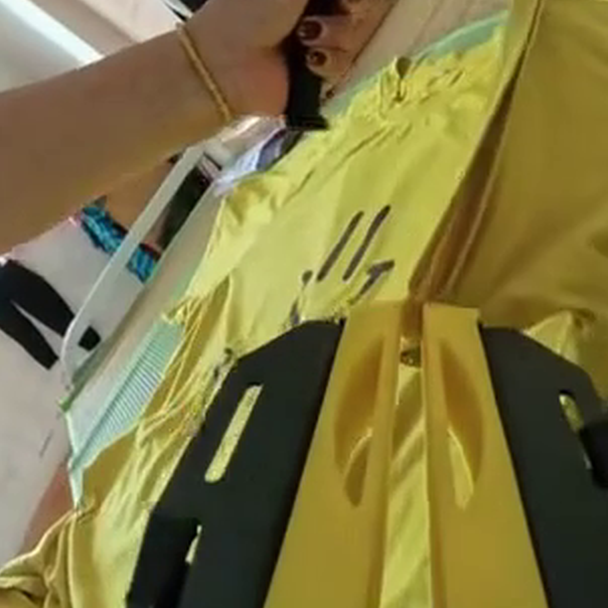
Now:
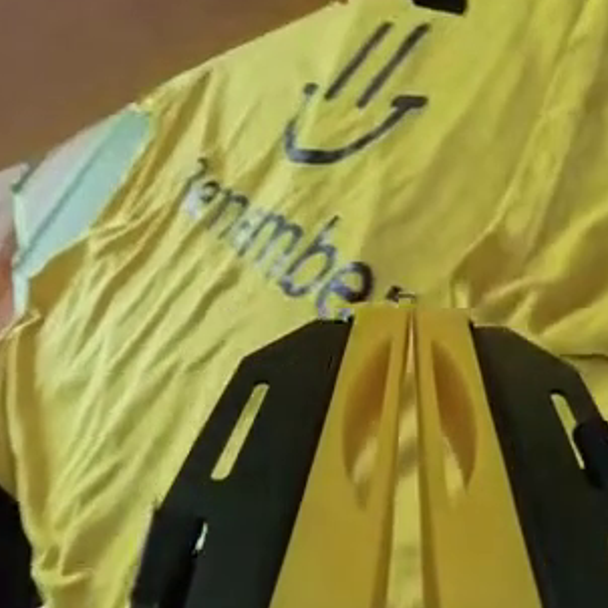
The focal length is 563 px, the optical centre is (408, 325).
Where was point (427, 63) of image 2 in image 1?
[390, 236]
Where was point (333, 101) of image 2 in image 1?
[324, 280]
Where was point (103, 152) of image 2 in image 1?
[143, 361]
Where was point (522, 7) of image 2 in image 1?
[457, 173]
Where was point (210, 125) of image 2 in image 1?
[231, 322]
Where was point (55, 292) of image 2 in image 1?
[108, 480]
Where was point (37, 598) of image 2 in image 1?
out of view
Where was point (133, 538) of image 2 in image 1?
out of view
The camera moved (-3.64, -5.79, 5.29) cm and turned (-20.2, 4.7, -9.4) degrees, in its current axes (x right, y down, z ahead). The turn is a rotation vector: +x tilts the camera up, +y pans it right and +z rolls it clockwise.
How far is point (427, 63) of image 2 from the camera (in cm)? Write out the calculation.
In image 1: (390, 236)
Lens distortion: too large to triangulate
Depth by eye ≈ 33.9 cm
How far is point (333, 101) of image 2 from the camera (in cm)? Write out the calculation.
In image 1: (324, 280)
Lens distortion: too large to triangulate
Depth by eye ≈ 37.9 cm
